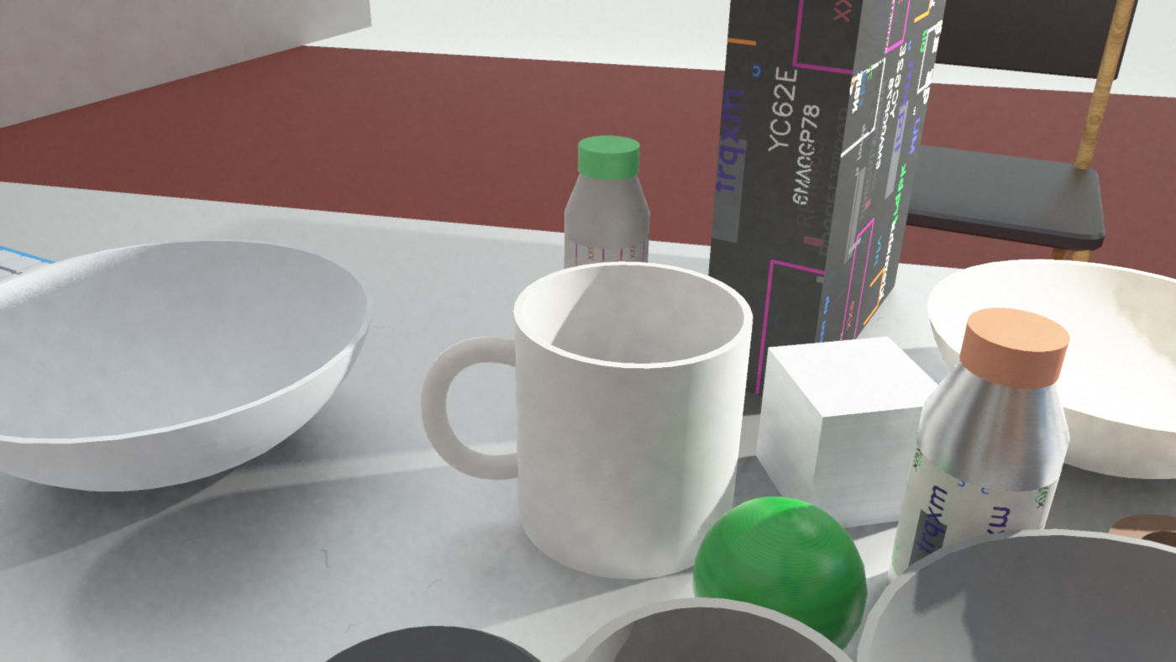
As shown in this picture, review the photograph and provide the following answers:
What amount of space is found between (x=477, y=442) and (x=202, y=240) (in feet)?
0.623

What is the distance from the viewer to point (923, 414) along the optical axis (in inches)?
12.55

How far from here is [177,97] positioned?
4058 mm

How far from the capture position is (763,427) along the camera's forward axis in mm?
421

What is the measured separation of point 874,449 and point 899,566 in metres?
0.050

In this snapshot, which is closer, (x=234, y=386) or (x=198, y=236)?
(x=234, y=386)

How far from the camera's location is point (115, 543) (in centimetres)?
37.4

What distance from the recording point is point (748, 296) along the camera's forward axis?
46.0 centimetres

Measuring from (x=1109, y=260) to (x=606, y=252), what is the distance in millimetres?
2599

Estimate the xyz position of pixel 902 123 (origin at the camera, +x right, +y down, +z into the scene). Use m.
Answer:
(0.164, -0.108, 0.499)

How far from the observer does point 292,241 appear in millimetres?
647

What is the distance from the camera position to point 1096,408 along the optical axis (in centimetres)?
46.6

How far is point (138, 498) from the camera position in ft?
1.308

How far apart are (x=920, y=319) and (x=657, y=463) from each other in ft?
0.928

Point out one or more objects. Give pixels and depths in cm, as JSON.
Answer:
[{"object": "mug", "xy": [613, 427], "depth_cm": 33.0}, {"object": "cube", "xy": [842, 426], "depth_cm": 36.4}]

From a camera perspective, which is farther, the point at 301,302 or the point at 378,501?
the point at 301,302

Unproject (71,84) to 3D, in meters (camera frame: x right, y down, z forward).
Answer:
(-2.071, -0.989, 3.848)

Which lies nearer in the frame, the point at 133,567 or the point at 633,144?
the point at 133,567
